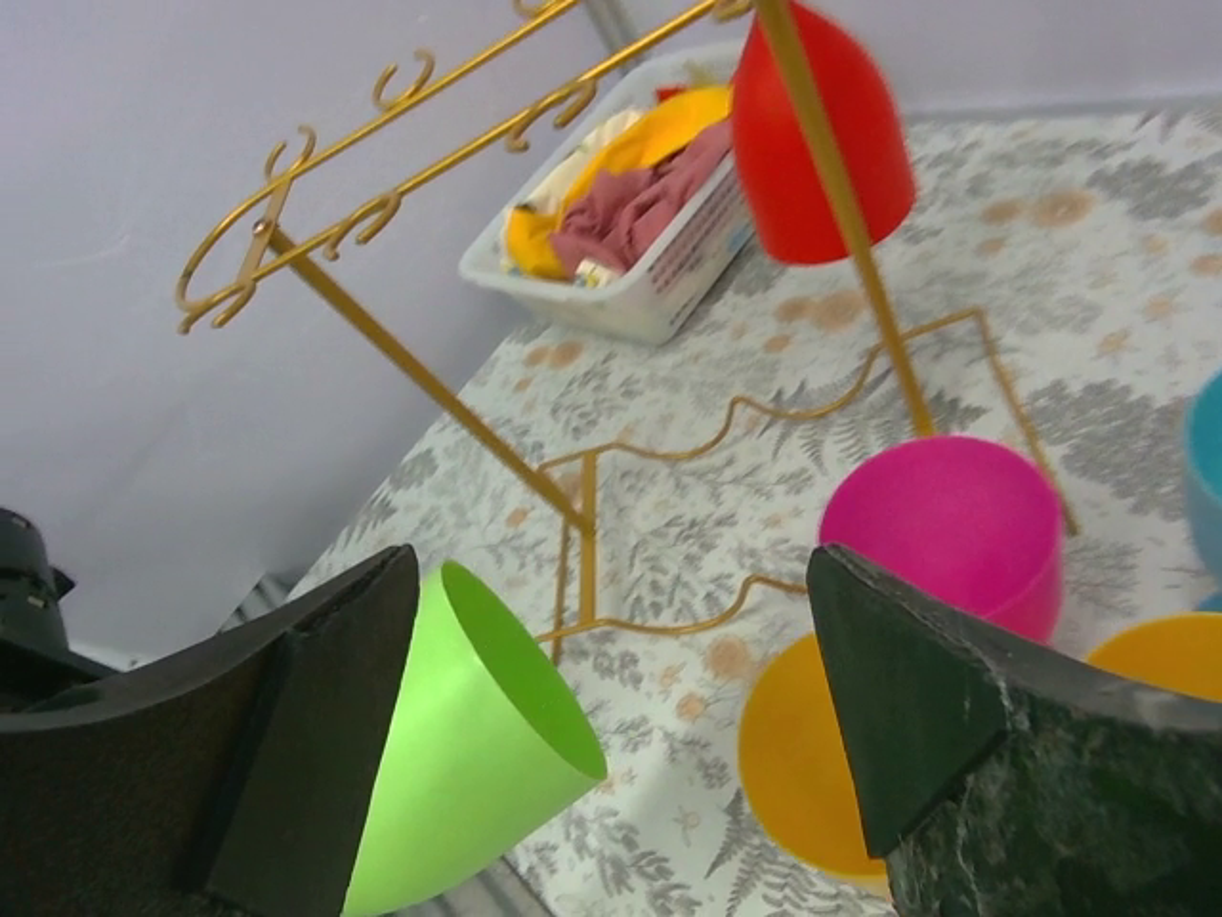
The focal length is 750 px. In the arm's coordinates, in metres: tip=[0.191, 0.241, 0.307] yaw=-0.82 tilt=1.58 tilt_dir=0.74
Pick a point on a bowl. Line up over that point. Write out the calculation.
Bowl: pixel (951, 514)
Where the gripper would land: (942, 873)
Error right in the picture ≈ 0.059 m
Error up in the picture ≈ 0.110 m
Picture right, in the arm's axes = (cos(yaw), sin(yaw)) = (cos(-0.82), sin(-0.82)) = (0.682, -0.731)
Picture up, in the arm's axes = (-sin(yaw), cos(yaw)) = (0.731, 0.682)
Move = error right × picture right + error up × picture up = 0.059 × (0.682, -0.731) + 0.110 × (0.731, 0.682) = (0.121, 0.032) m
New position = tip + move = (0.191, 0.241) + (0.121, 0.032) = (0.312, 0.273) m
Length of the move = √(0.121² + 0.032²) = 0.125 m
Lined up before moving (within 0.02 m)? 0.125 ≥ 0.02, so no
